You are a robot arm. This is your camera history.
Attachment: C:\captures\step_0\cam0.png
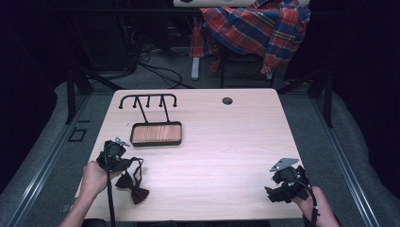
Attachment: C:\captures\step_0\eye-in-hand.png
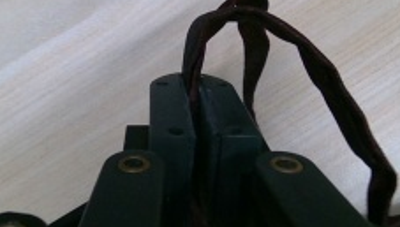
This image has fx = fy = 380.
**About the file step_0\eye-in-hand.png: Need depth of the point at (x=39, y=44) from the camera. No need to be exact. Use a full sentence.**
From where the picture was taken, the point at (x=39, y=44) is about 0.15 metres away.

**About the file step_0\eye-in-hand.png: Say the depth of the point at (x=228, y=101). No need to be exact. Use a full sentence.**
The point at (x=228, y=101) lies at roughly 0.10 metres from the camera.

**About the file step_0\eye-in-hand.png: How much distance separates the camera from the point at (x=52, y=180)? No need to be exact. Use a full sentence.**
Along the camera's viewing axis, the point at (x=52, y=180) is 0.15 metres out.

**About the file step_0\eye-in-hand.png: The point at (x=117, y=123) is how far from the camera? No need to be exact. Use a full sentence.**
The range from the camera to the point at (x=117, y=123) is 0.15 metres.

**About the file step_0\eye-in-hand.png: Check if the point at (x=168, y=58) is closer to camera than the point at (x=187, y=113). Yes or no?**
No

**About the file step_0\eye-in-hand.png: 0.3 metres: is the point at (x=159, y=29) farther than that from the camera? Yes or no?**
No

